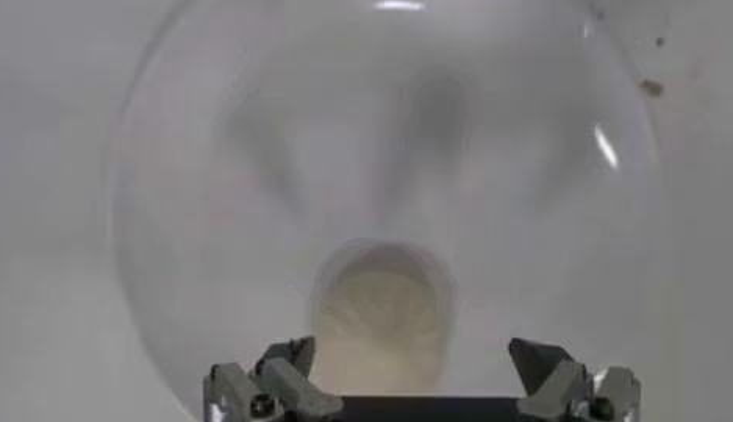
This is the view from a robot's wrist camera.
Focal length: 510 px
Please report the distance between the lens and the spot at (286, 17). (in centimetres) 28.5 centimetres
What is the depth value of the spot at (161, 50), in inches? 11.7 inches
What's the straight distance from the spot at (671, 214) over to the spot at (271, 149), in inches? 10.5 inches
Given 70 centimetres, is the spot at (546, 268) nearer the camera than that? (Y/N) Y
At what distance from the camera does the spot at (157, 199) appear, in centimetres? 28.3 centimetres
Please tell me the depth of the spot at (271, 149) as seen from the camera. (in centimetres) 29.4 centimetres
